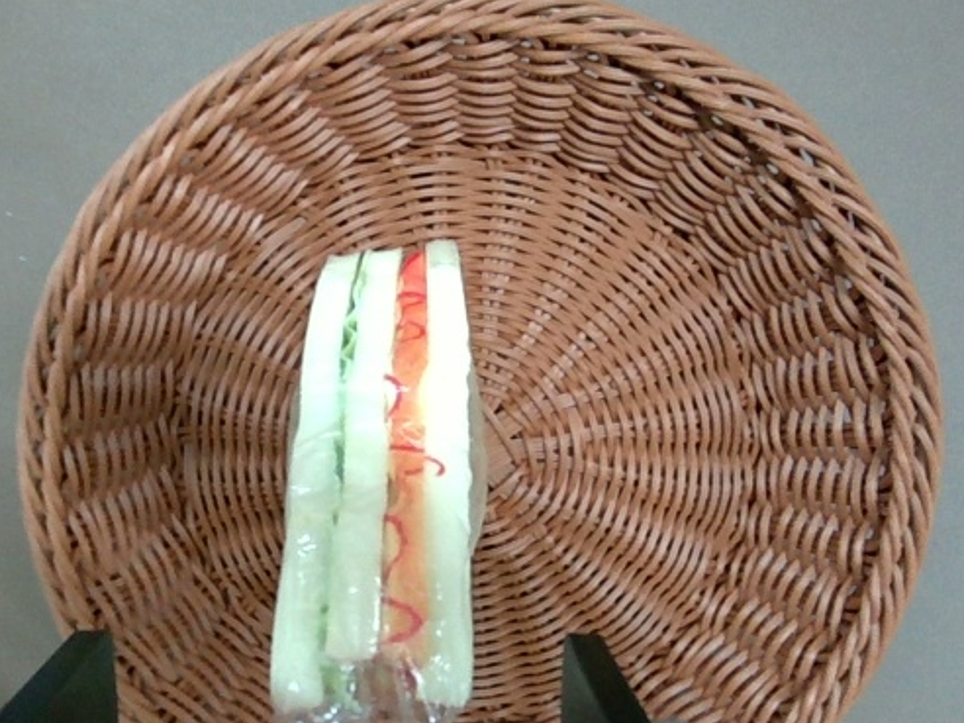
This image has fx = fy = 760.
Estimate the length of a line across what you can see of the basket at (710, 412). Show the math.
True size ≈ 29.1 cm
Edge pixels: (34, 554), (913, 289)
Apparent size = √((913 − 34)² + (554 − 289)²) = 918 px
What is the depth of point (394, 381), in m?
0.22
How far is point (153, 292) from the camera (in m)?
0.26
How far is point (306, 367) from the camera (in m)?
0.23
